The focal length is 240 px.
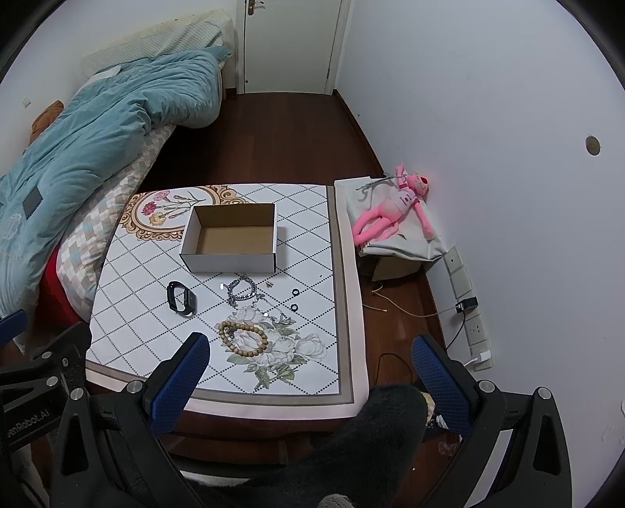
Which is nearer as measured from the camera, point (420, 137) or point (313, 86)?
point (420, 137)

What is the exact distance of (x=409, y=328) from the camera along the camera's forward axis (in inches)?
35.70

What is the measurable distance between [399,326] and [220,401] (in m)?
0.762

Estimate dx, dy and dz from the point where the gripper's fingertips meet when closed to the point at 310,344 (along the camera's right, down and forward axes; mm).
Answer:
(-2, 101, 283)

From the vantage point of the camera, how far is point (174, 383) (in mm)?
70

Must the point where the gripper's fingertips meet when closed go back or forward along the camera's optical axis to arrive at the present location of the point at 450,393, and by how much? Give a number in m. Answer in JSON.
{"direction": "back", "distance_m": 0.060}

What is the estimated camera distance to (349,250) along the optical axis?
0.520 m

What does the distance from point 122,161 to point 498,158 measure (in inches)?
43.99

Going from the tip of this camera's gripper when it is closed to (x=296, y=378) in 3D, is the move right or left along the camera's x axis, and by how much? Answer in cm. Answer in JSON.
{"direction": "left", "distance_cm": 2.6}

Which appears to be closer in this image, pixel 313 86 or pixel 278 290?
pixel 278 290

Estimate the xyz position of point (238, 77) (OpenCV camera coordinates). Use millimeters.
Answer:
(-670, -1733, 1638)

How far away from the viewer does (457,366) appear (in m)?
0.075

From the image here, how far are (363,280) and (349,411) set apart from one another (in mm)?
675

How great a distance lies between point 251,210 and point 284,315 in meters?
0.220

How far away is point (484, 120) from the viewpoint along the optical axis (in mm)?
489

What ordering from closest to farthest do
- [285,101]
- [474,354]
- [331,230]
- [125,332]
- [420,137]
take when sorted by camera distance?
[125,332]
[331,230]
[474,354]
[420,137]
[285,101]

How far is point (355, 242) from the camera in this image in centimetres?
80.6

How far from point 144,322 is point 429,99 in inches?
46.13

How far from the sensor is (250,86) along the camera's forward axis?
5.740ft

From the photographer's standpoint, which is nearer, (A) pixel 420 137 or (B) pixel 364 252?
(B) pixel 364 252

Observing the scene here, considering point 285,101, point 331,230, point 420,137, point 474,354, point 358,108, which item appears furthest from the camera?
point 285,101

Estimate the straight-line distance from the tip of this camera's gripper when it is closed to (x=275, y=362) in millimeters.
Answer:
296

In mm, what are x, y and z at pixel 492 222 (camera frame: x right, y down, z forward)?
(537, -128, 558)

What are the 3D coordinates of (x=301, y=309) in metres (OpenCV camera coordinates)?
(-0.017, 0.080, 0.442)

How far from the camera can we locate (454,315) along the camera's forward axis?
759 mm

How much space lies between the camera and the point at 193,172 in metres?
1.194

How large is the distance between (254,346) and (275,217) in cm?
23.8
